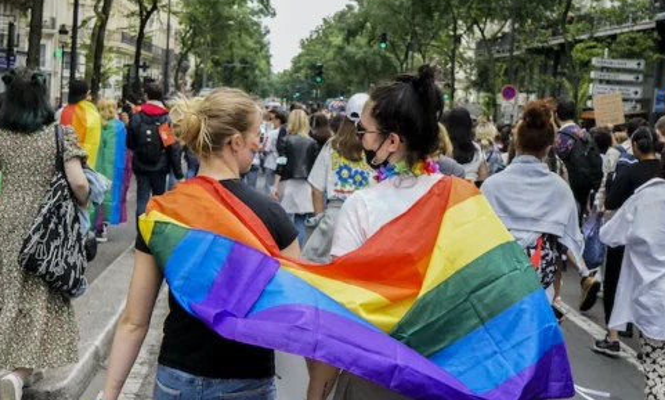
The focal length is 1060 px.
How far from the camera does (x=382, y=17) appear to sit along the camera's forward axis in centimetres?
5025

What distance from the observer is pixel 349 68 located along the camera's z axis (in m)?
75.9

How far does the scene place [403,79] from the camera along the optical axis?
3.31 meters

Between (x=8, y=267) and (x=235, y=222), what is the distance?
2904 mm

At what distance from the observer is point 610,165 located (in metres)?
12.9

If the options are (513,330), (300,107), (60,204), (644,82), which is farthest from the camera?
(644,82)

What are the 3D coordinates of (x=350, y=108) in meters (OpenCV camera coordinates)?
(0.10, -0.52, 6.00)

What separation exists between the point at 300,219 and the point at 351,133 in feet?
12.5

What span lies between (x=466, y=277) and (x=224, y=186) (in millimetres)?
784

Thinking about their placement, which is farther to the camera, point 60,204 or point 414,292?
point 60,204

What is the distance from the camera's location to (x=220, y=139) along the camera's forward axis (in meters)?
3.23

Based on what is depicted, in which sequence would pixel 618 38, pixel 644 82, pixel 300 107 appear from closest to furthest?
1. pixel 300 107
2. pixel 618 38
3. pixel 644 82

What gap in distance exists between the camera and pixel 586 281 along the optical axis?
789 centimetres

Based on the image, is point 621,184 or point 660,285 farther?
point 621,184

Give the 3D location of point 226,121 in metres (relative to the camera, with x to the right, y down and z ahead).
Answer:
(-0.32, -0.24, 3.23)

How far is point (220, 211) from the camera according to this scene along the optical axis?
3065 mm

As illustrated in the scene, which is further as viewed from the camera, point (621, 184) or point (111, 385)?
point (621, 184)

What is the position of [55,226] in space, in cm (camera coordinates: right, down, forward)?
(-146, 14, 555)

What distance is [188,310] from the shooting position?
2.99 metres

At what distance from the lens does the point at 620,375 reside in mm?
7867

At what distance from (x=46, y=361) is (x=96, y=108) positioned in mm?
7060

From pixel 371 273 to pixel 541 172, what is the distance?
3.26 metres

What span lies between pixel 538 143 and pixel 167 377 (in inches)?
137
